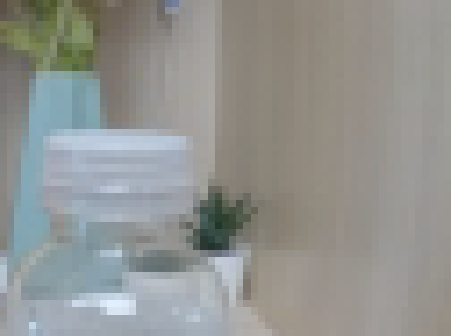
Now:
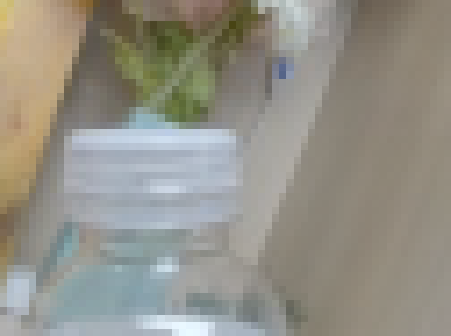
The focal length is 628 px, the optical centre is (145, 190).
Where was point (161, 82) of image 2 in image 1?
[45, 43]
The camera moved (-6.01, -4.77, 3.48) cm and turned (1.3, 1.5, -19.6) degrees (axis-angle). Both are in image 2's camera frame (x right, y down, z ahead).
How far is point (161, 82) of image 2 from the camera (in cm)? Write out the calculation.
Same point in image 1: (45, 43)
Lens distortion: too large to triangulate
Estimated depth: about 45.2 cm
